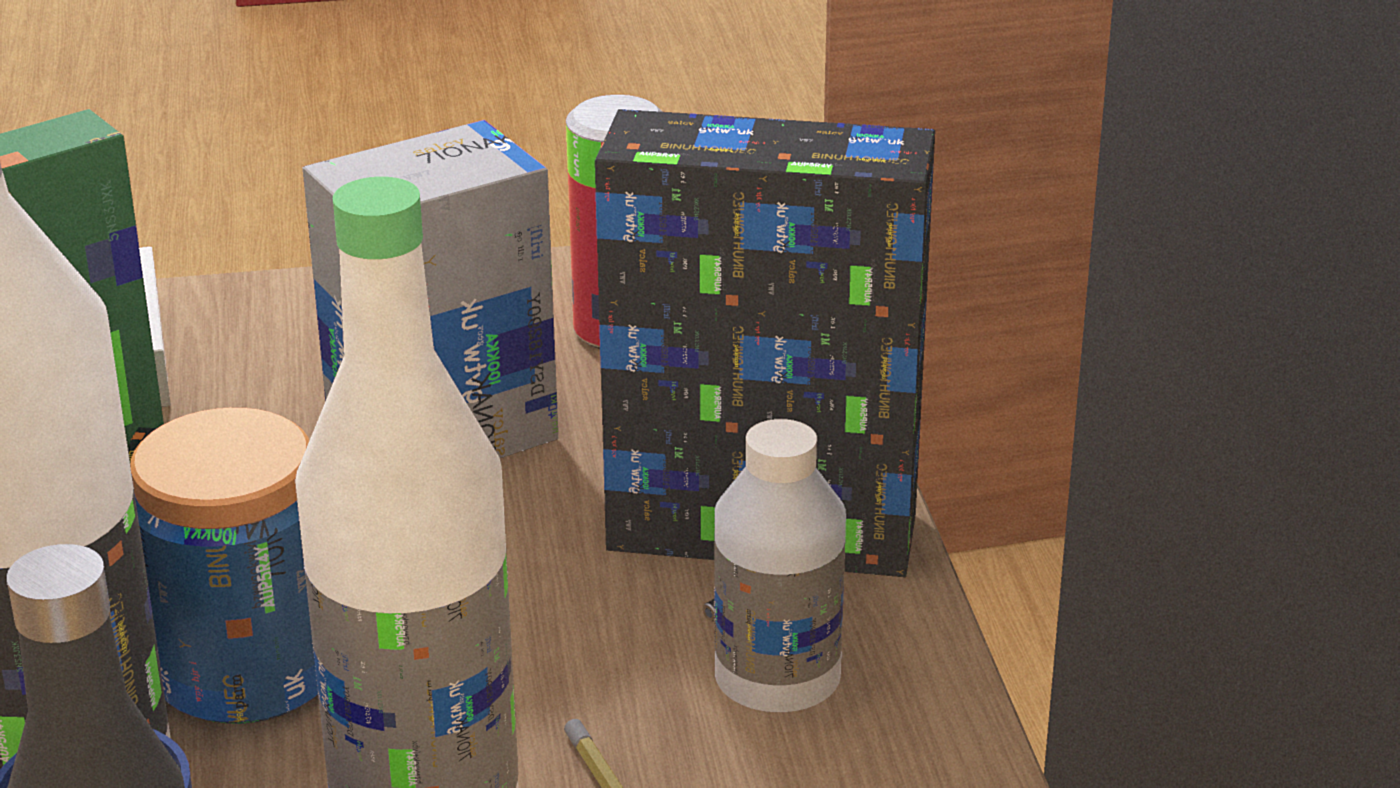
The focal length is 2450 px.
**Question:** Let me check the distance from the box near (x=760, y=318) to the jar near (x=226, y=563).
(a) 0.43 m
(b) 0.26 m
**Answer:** b

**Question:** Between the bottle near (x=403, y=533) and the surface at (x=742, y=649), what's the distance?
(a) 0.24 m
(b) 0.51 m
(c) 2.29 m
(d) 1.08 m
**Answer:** a

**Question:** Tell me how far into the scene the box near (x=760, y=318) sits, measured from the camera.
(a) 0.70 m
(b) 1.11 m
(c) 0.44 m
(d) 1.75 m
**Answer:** b

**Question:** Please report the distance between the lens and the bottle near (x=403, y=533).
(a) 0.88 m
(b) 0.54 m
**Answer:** a

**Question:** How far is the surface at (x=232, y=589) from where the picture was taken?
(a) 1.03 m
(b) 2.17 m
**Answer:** a

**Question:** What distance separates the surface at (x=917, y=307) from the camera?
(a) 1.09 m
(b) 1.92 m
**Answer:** a

